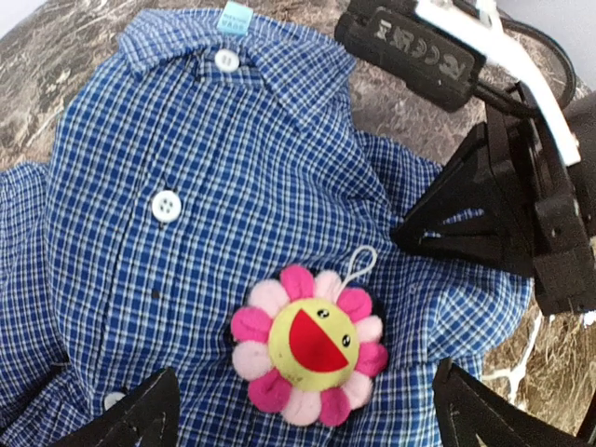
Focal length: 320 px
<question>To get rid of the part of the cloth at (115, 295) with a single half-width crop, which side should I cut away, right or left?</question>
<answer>left</answer>
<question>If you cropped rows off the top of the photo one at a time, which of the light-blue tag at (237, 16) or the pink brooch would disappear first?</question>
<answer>the light-blue tag</answer>
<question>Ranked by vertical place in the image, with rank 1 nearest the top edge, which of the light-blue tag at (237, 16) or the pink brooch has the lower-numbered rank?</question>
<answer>the light-blue tag</answer>
